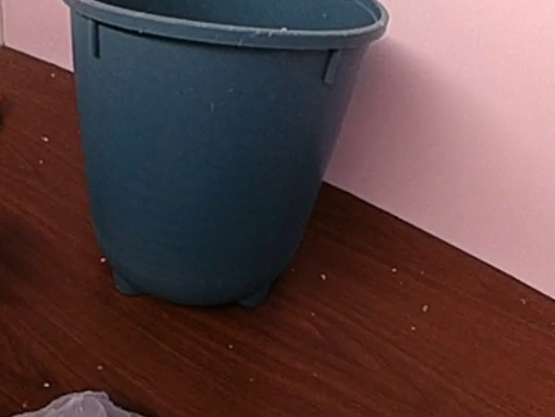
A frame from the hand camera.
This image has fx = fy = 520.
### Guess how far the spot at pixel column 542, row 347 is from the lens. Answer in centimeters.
~50.2 centimeters

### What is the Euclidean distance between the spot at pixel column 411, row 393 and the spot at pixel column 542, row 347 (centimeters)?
~18.8 centimeters

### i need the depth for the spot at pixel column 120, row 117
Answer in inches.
~12.8 inches

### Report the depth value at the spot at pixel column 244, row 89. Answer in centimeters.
~30.0 centimeters

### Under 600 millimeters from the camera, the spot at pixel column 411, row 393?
yes

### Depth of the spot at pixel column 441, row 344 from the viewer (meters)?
~0.482 meters

